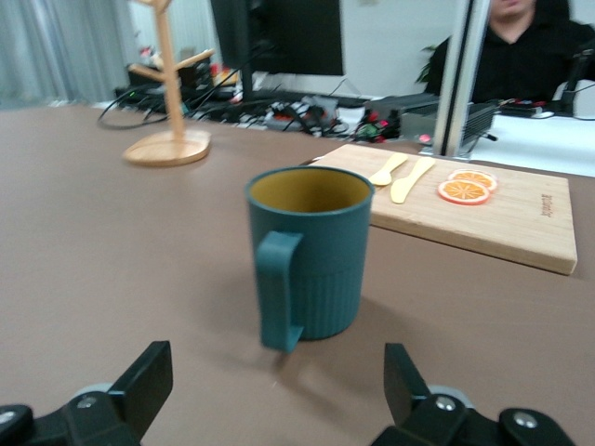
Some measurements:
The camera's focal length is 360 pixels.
Query: Locate the cup and estimate the distance from the camera (centimetres).
Result: (x=310, y=251), 20.4 centimetres
